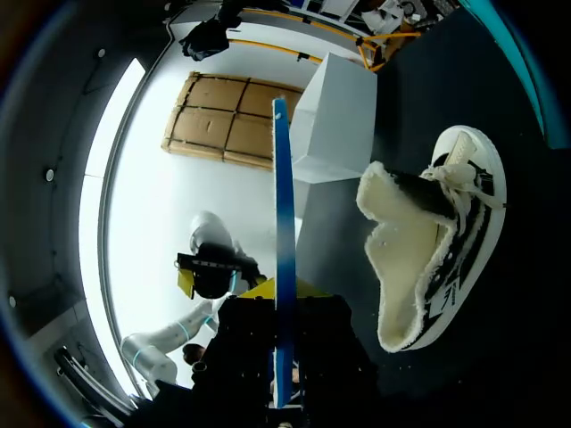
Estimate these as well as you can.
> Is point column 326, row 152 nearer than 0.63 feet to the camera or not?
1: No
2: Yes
1: No
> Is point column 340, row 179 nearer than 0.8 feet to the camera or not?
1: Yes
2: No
2: No
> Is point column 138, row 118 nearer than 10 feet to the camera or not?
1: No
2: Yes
2: Yes
